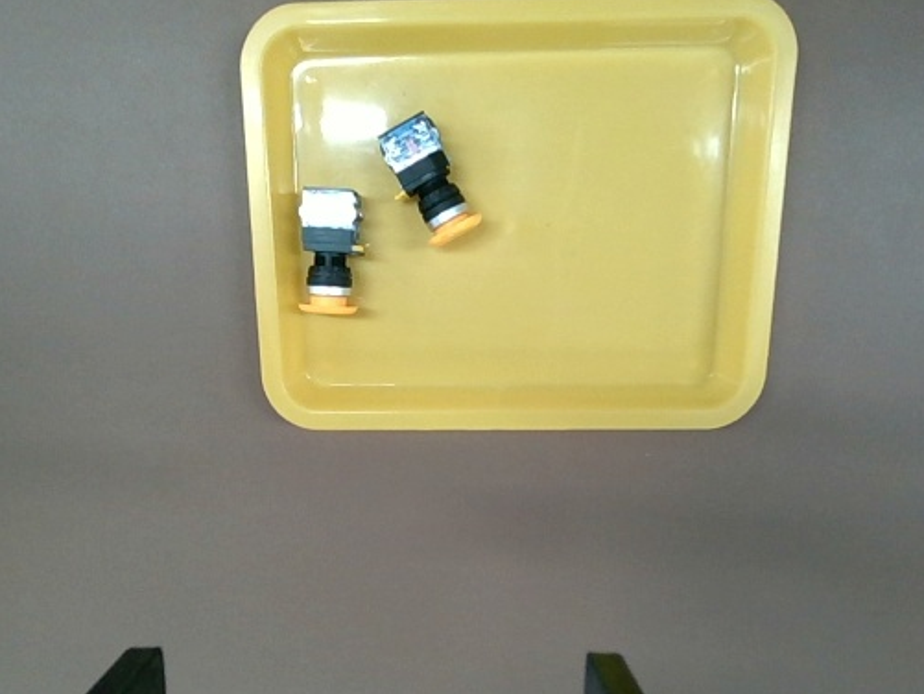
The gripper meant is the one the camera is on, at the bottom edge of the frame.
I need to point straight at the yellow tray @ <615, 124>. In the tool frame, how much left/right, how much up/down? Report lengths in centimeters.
Move 13.3 cm right and 20.6 cm up.
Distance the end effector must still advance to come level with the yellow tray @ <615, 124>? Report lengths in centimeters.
Around 31.5 cm forward.
